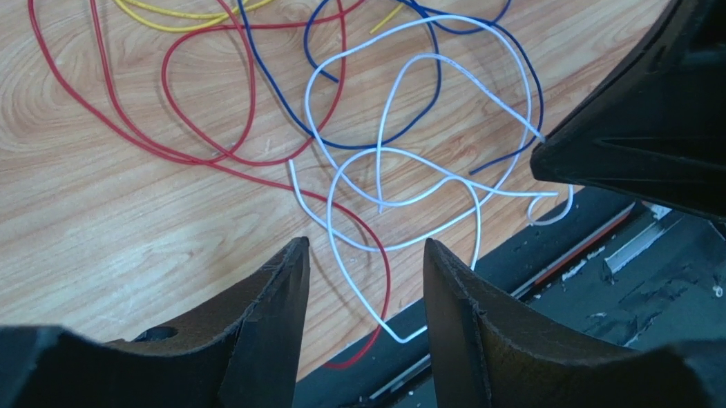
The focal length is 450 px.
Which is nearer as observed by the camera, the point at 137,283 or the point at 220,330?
the point at 220,330

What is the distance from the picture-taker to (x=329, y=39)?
0.773 feet

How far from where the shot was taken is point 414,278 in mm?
246

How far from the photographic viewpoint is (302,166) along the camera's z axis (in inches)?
8.98

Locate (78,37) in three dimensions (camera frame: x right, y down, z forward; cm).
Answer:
(-12.7, -7.4, 19.8)

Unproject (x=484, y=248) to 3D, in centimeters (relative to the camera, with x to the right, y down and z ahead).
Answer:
(7.1, 2.6, 26.1)

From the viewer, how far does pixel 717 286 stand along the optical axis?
0.31m

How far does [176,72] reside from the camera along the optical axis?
210 mm

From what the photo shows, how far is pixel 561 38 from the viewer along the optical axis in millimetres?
286

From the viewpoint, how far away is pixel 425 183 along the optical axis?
25.0 centimetres

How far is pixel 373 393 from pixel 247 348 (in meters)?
0.20

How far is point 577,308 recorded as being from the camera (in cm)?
27.8

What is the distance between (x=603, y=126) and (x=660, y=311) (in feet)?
0.66

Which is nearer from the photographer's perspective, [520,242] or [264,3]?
[264,3]

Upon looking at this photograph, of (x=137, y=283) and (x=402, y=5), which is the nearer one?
(x=137, y=283)

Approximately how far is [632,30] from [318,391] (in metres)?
0.31

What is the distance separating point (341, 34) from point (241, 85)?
0.06m
